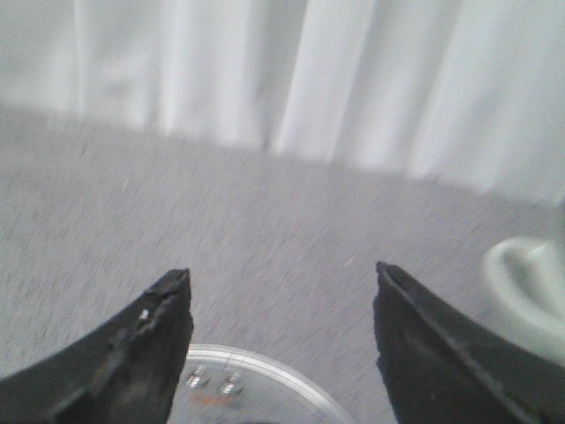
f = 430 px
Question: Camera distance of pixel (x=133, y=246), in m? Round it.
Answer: Somewhere near 0.42 meters.

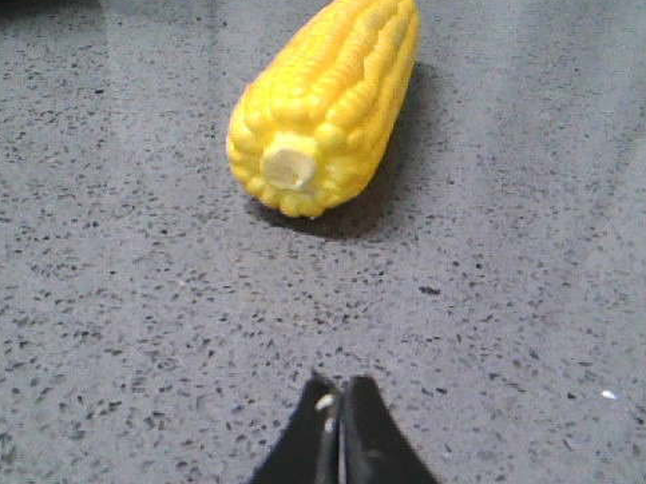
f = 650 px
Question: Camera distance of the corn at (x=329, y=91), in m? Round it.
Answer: Somewhere near 0.19 meters.

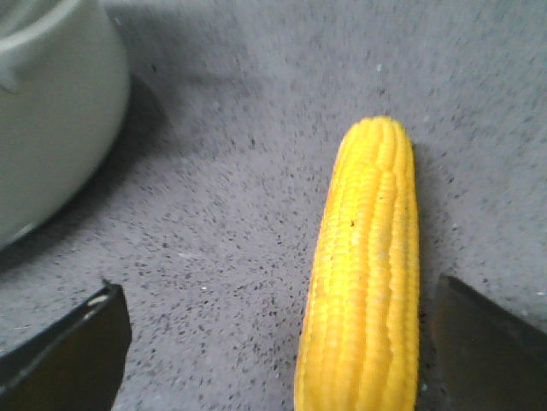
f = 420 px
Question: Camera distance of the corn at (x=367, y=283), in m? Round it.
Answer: Somewhere near 0.18 meters.

